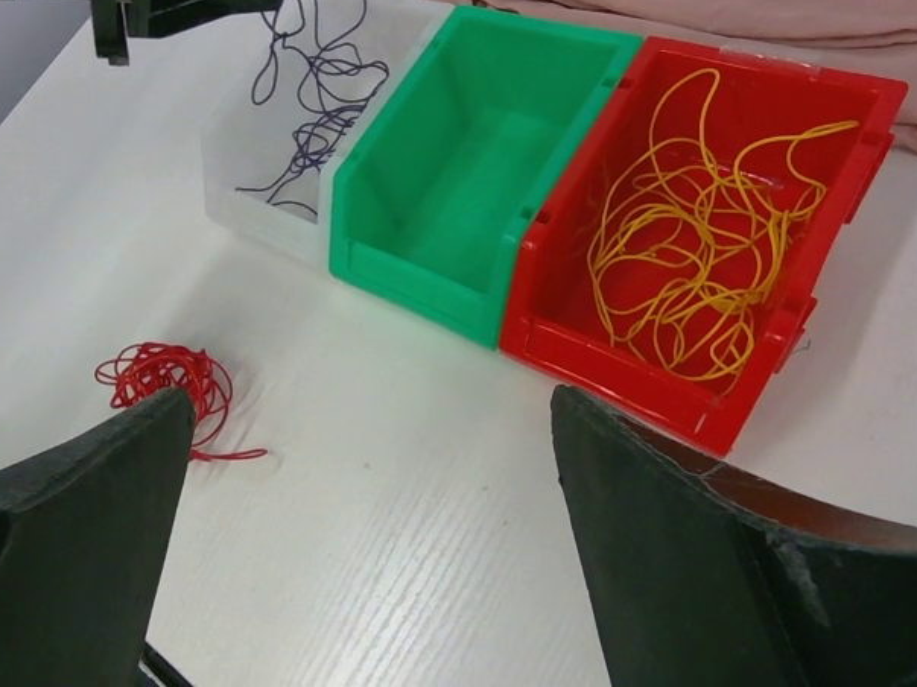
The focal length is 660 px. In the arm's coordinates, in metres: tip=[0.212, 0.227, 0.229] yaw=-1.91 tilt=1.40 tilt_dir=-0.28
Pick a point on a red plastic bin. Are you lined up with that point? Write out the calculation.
Red plastic bin: at (777, 98)
Spot straight below the gripper: (522, 552)
Offset right in the image ≈ 0.156 m
Offset up in the image ≈ 0.193 m
Image right, in the arm's axes = (cos(yaw), sin(yaw)) = (cos(-1.91), sin(-1.91)) = (-0.333, -0.943)
Image up, in the arm's axes = (-sin(yaw), cos(yaw)) = (0.943, -0.333)
Move = offset right × image right + offset up × image up = 0.156 × (-0.333, -0.943) + 0.193 × (0.943, -0.333) = (0.130, -0.211) m
New position = tip + move = (0.212, 0.227) + (0.130, -0.211) = (0.342, 0.016) m
Length of the move = √(0.130² + (-0.211)²) = 0.248 m
Lined up (within 0.02 m)? 0.248 ≥ 0.02, so no
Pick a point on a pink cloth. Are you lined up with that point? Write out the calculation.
Pink cloth: at (911, 18)
Spot straight below the gripper: (522, 552)
Offset right in the image ≈ 0.247 m
Offset up in the image ≈ 0.263 m
Image right, in the arm's axes = (cos(yaw), sin(yaw)) = (cos(-1.91), sin(-1.91)) = (-0.333, -0.943)
Image up, in the arm's axes = (-sin(yaw), cos(yaw)) = (0.943, -0.333)
Move = offset right × image right + offset up × image up = 0.247 × (-0.333, -0.943) + 0.263 × (0.943, -0.333) = (0.166, -0.321) m
New position = tip + move = (0.212, 0.227) + (0.166, -0.321) = (0.378, -0.094) m
Length of the move = √(0.166² + (-0.321)²) = 0.361 m
Lined up (within 0.02 m)? 0.361 ≥ 0.02, so no
